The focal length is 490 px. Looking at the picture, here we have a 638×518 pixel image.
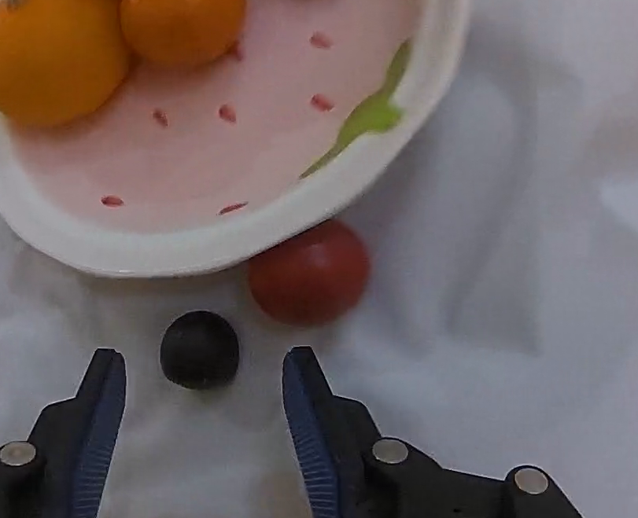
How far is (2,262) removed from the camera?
0.541 feet

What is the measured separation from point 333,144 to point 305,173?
0.48 inches

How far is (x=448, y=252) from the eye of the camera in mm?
132

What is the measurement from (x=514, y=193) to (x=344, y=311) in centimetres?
5.7

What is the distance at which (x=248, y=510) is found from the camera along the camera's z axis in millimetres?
129

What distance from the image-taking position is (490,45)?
0.432 feet

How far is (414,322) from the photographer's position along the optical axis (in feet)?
0.439

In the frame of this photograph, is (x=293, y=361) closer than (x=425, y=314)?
Yes

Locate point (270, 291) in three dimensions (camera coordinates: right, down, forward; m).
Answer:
(-0.013, 0.009, 0.128)

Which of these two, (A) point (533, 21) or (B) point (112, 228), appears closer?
(A) point (533, 21)

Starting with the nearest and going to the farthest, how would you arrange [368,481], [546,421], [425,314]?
[368,481]
[546,421]
[425,314]

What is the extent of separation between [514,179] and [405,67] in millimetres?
43

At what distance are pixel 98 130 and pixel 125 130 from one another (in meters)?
0.012

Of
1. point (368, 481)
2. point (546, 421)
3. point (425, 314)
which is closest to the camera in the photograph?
point (368, 481)

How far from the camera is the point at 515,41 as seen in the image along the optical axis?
0.418ft

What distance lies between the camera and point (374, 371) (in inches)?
5.30

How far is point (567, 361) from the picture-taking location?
0.115m

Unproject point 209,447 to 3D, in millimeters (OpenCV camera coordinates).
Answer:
(-32, 59, 141)

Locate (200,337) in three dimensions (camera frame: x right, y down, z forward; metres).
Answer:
(-0.034, 0.024, 0.139)

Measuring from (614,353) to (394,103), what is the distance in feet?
0.294

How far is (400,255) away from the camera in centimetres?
13.7

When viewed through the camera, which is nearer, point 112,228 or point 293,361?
point 293,361
